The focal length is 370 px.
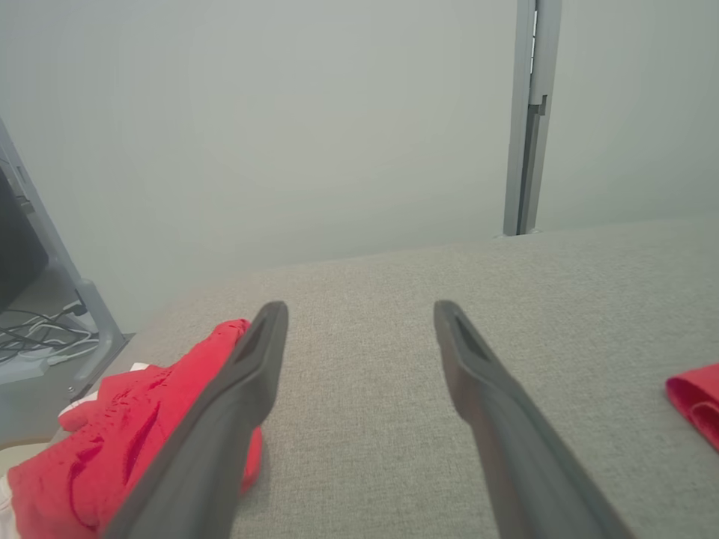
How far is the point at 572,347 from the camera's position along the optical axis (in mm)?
258

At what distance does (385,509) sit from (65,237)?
90.9cm

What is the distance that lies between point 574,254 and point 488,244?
9.6 centimetres

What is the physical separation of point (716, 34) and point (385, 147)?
593 millimetres

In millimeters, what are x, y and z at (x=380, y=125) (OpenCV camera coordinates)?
(37, -259, 670)

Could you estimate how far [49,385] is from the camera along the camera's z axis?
2.915 ft

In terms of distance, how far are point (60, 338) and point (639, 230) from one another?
54.98 inches

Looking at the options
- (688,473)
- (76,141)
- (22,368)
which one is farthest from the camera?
(22,368)

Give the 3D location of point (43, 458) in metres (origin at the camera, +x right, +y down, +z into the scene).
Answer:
(-0.169, 0.101, 0.187)

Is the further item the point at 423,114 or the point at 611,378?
the point at 423,114

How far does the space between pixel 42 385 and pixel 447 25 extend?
119.2cm

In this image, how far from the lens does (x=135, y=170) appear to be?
0.716m

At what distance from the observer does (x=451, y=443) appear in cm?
20.7

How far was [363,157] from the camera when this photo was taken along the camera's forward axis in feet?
2.287

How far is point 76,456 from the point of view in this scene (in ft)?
0.605

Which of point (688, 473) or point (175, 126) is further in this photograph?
point (175, 126)

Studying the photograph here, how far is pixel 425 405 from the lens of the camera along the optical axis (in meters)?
0.233

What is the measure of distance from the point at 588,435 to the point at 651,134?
720 millimetres

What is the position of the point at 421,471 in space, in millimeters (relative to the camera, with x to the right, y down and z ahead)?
(34, 112, 196)

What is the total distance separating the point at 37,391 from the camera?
86.9 centimetres

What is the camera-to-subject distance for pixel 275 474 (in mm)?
208

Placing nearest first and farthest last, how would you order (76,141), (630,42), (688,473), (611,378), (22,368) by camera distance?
1. (688,473)
2. (611,378)
3. (630,42)
4. (76,141)
5. (22,368)

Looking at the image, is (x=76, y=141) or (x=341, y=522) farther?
(x=76, y=141)
